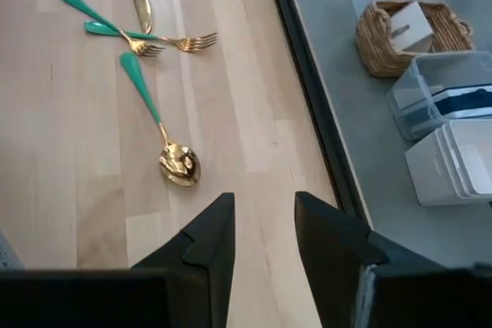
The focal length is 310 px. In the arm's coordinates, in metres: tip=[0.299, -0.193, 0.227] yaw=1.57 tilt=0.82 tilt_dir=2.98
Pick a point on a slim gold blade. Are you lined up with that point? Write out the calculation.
Slim gold blade: at (144, 9)
Spot straight below the gripper: (205, 271)
Offset right in the picture ~ -0.103 m
Offset up in the picture ~ 0.338 m
Picture right, in the arm's axes = (cos(yaw), sin(yaw)) = (cos(1.57), sin(1.57)) = (0.001, 1.000)
Picture up, in the arm's axes = (-sin(yaw), cos(yaw)) = (-1.000, 0.001)
Move = offset right * picture right + offset up * picture up = -0.103 * (0.001, 1.000) + 0.338 * (-1.000, 0.001) = (-0.338, -0.103) m
Goal = tip + move = (0.299, -0.193) + (-0.338, -0.103) = (-0.039, -0.296) m
Length of the move = sqrt((-0.338)**2 + (-0.103)**2) = 0.353 m
Lined up (within 0.02 m)? 0.353 >= 0.02, so no
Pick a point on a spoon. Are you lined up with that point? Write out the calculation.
Spoon: at (179, 162)
Spot straight below the gripper: (205, 271)
Offset right in the picture ~ -0.035 m
Offset up in the picture ~ 0.109 m
Picture right, in the arm's axes = (cos(yaw), sin(yaw)) = (cos(1.57), sin(1.57)) = (0.001, 1.000)
Picture up, in the arm's axes = (-sin(yaw), cos(yaw)) = (-1.000, 0.001)
Move = offset right * picture right + offset up * picture up = -0.035 * (0.001, 1.000) + 0.109 * (-1.000, 0.001) = (-0.109, -0.035) m
Goal = tip + move = (0.299, -0.193) + (-0.109, -0.035) = (0.190, -0.228) m
Length of the move = sqrt((-0.109)**2 + (-0.035)**2) = 0.114 m
Lined up (within 0.02 m)? 0.114 >= 0.02, so no
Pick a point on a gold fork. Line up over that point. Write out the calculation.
Gold fork: at (192, 45)
Spot straight below the gripper: (205, 271)
Offset right in the picture ~ -0.033 m
Offset up in the picture ~ 0.284 m
Picture right, in the arm's axes = (cos(yaw), sin(yaw)) = (cos(1.57), sin(1.57)) = (0.001, 1.000)
Picture up, in the arm's axes = (-sin(yaw), cos(yaw)) = (-1.000, 0.001)
Move = offset right * picture right + offset up * picture up = -0.033 * (0.001, 1.000) + 0.284 * (-1.000, 0.001) = (-0.284, -0.033) m
Goal = tip + move = (0.299, -0.193) + (-0.284, -0.033) = (0.015, -0.226) m
Length of the move = sqrt((-0.284)**2 + (-0.033)**2) = 0.286 m
Lined up already (within 0.02 m)? 0.286 >= 0.02, so no
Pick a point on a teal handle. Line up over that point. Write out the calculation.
Teal handle: at (129, 61)
Spot straight below the gripper: (205, 271)
Offset right in the picture ~ -0.110 m
Offset up in the picture ~ 0.245 m
Picture right, in the arm's axes = (cos(yaw), sin(yaw)) = (cos(1.57), sin(1.57)) = (0.001, 1.000)
Picture up, in the arm's axes = (-sin(yaw), cos(yaw)) = (-1.000, 0.001)
Move = offset right * picture right + offset up * picture up = -0.110 * (0.001, 1.000) + 0.245 * (-1.000, 0.001) = (-0.245, -0.110) m
Goal = tip + move = (0.299, -0.193) + (-0.245, -0.110) = (0.054, -0.303) m
Length of the move = sqrt((-0.245)**2 + (-0.110)**2) = 0.269 m
Lined up already (within 0.02 m)? 0.269 >= 0.02, so no
